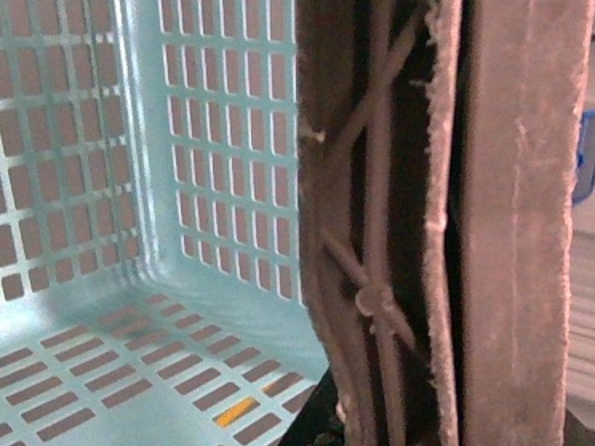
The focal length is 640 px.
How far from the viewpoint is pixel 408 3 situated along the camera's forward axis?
72 mm

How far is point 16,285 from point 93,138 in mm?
87

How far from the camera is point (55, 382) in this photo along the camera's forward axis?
0.320 meters

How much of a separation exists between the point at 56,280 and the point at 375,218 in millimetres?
322

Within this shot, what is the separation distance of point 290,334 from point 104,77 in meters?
0.166

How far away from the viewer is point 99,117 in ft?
1.160

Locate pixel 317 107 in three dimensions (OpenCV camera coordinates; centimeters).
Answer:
(0.3, -1.4, 7.7)

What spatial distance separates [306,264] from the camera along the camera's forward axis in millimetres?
78

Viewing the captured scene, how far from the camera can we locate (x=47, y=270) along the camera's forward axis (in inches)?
14.09

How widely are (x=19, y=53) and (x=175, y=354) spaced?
163mm

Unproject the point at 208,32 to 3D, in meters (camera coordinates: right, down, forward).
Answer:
(-0.042, -0.092, 0.320)

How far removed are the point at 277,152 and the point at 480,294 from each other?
250 millimetres

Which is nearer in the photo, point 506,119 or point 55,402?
point 506,119

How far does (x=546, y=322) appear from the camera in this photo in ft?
0.226

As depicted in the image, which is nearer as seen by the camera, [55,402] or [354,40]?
[354,40]

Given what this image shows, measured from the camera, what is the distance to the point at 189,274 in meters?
0.389

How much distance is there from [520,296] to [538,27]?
30 mm

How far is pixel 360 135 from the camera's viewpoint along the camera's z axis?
77mm

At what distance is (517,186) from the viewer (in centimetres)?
7.0

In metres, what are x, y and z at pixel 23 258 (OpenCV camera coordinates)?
(-0.141, 0.019, 0.348)

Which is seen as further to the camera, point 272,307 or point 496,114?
point 272,307
